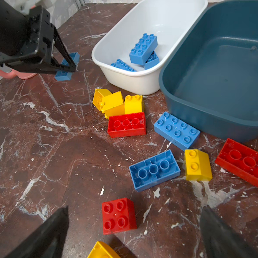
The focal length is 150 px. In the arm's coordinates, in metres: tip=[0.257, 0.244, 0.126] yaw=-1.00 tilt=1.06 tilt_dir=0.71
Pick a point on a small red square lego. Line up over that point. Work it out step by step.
Small red square lego: pixel (119, 215)
Going straight down, the gripper lands at: (154, 224)
Error right in the image ≈ -0.035 m
Error up in the image ≈ 0.007 m
Image right, in the arm's axes = (cos(yaw), sin(yaw)) = (cos(-1.00), sin(-1.00)) = (0.540, -0.841)
Image up, in the arm's axes = (-sin(yaw), cos(yaw)) = (0.841, 0.540)
Move = error right · image right + error up · image up = -0.035 · (0.540, -0.841) + 0.007 · (0.841, 0.540) = (-0.013, 0.033) m
Goal = tip + move = (0.257, 0.244) + (-0.013, 0.033) = (0.244, 0.277) m
Distance to move = √((-0.013)² + 0.033²) = 0.035 m
Lined up to begin with (within 0.02 m)? 0.035 ≥ 0.02, so no
